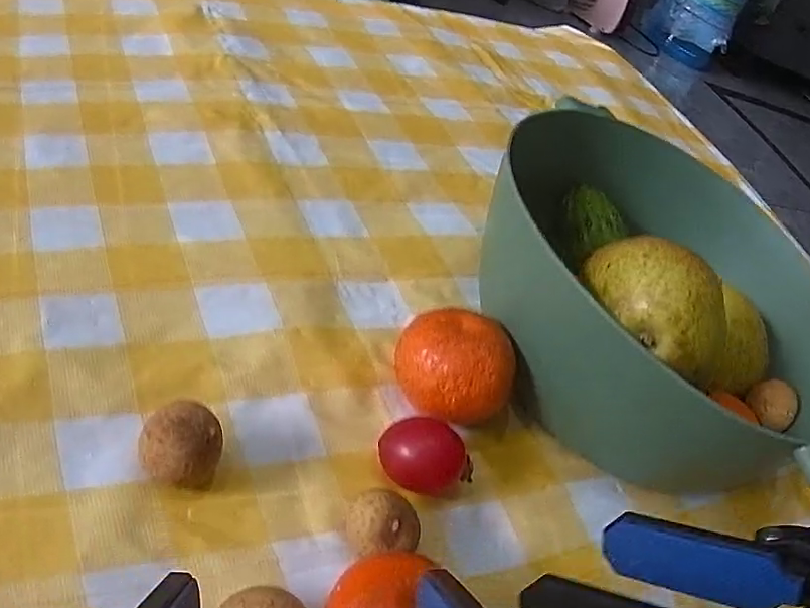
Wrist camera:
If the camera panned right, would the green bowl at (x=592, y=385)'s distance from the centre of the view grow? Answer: no
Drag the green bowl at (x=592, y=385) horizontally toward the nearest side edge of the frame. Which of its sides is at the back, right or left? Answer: left
